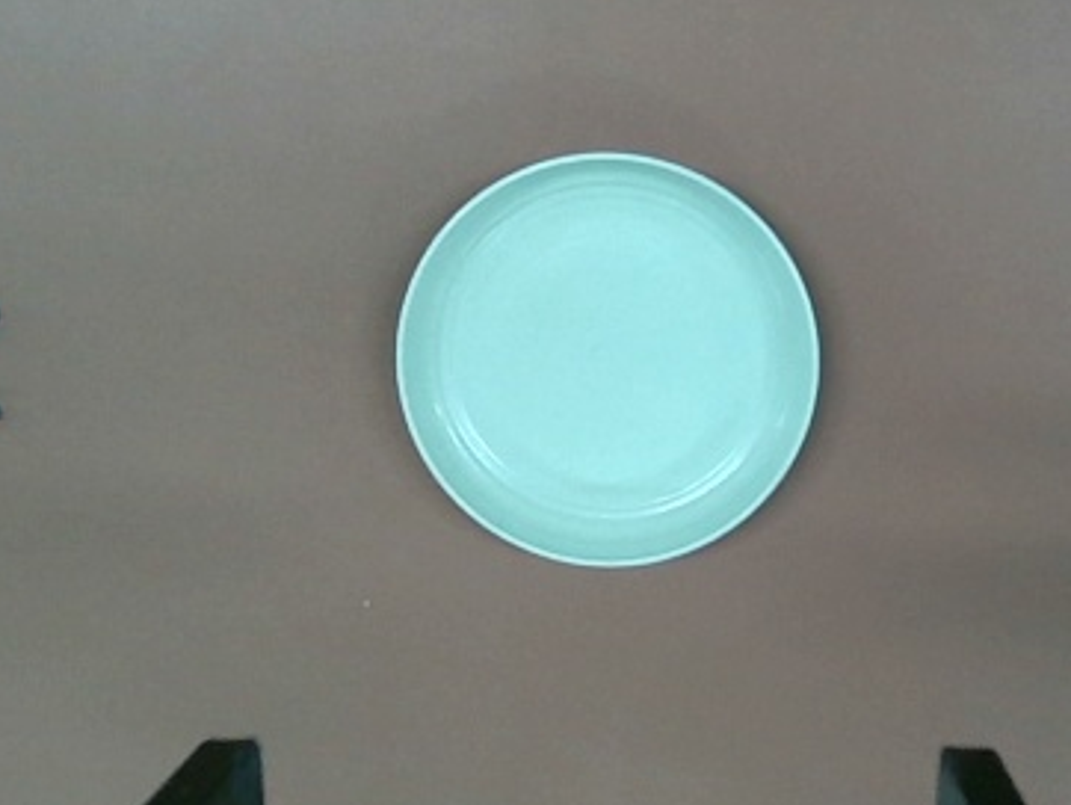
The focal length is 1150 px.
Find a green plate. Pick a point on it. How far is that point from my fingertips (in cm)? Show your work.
Where the fingertips would meet: at (612, 773), depth ≈ 16.4 cm
Green plate: at (605, 329), depth ≈ 55.6 cm
Ahead = object depth - fingertip depth = 55.6 - 16.4 = 39.2 cm
Right of the fingertips ≈ -2.9 cm
Down from the fingertips ≈ -7.3 cm
Straight-line distance = sqrt(ahead^2 + right^2 + down^2) = sqrt(39.2^2 + (-2.9)^2 + (-7.3)^2) = 40.0 cm
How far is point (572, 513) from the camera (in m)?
0.570
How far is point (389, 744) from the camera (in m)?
0.607
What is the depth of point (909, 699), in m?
0.595
